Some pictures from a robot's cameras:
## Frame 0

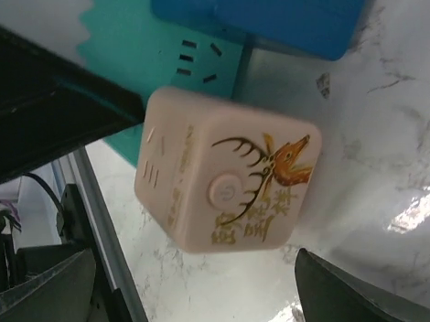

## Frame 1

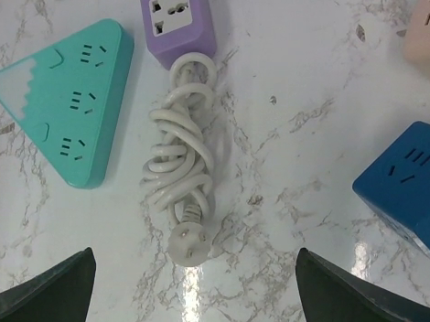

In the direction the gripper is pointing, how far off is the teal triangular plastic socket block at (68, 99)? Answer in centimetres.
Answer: 19.8 cm
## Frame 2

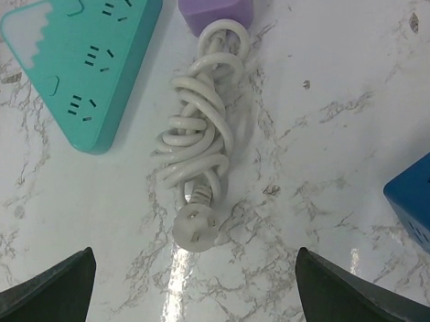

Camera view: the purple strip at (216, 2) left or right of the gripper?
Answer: Right
